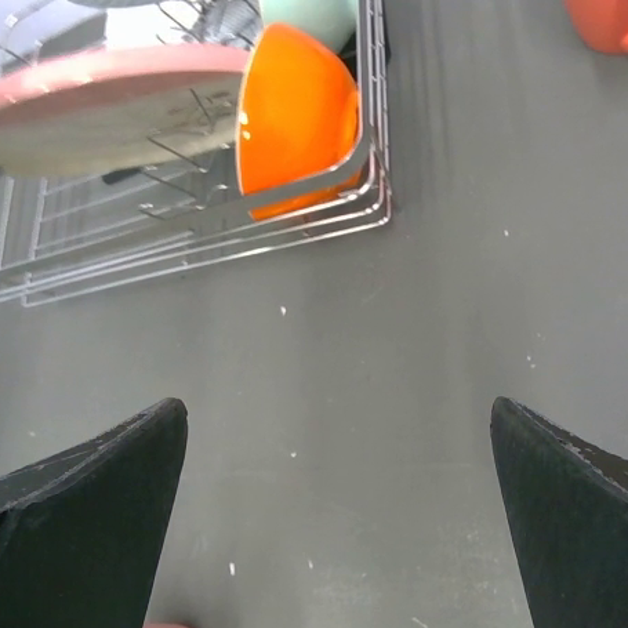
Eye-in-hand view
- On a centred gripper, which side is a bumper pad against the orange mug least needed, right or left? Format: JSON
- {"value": "left"}
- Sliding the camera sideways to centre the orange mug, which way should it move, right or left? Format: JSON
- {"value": "right"}
